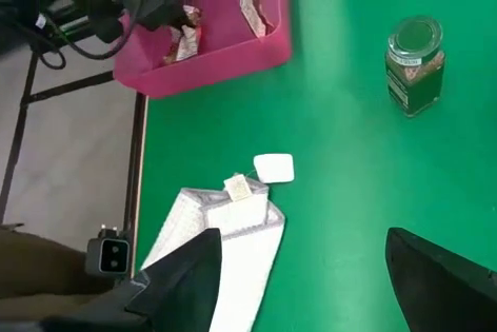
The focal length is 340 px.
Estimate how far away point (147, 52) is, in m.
0.542
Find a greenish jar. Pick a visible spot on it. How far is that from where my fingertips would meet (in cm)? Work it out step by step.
Where the fingertips would meet: pixel (312, 245), depth: about 10.9 cm
Greenish jar: pixel (415, 54), depth: about 29.2 cm
Ahead = object depth - fingertip depth = 29.2 - 10.9 = 18.3 cm
Right of the fingertips: about 10.7 cm
Down from the fingertips: about -13.2 cm
Distance = sqrt(ahead^2 + right^2 + down^2) = sqrt(18.3^2 + 10.7^2 + (-13.2)^2) = 25.0 cm
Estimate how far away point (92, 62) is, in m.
1.925
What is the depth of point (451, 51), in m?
0.394
